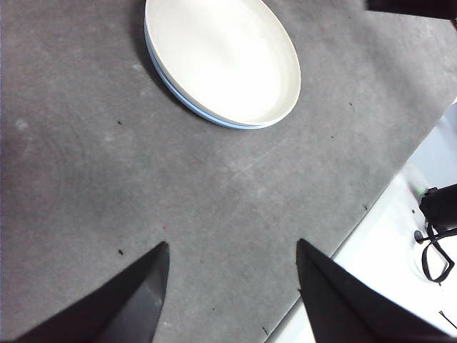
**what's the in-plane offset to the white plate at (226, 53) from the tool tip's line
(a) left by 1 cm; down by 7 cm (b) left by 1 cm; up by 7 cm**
b

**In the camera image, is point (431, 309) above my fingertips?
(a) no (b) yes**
a

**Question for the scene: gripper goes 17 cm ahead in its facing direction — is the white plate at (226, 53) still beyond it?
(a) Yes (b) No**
a

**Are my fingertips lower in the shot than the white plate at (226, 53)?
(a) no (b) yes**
b

